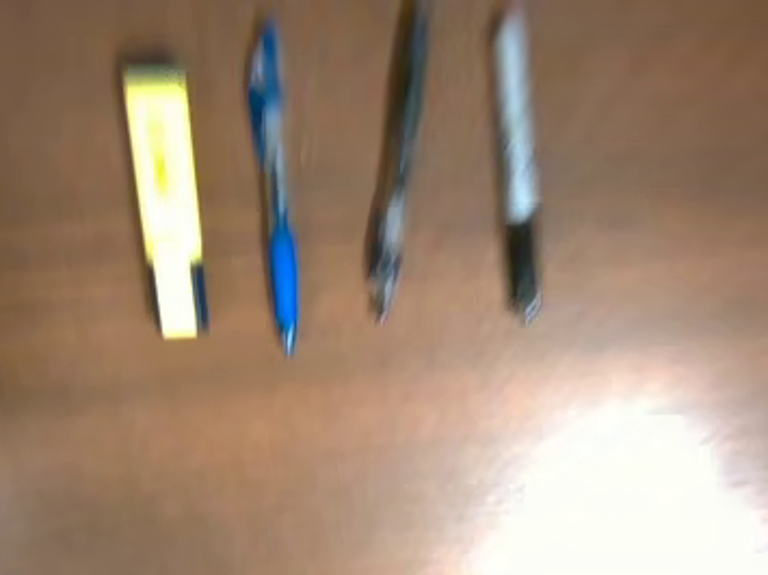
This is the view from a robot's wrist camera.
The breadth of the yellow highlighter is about 2.5 cm.
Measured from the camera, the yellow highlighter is 30.2 cm away.
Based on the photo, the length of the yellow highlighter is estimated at 12.2 cm.
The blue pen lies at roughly 31.4 cm from the camera.
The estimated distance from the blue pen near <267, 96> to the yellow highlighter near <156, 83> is 4.7 cm.
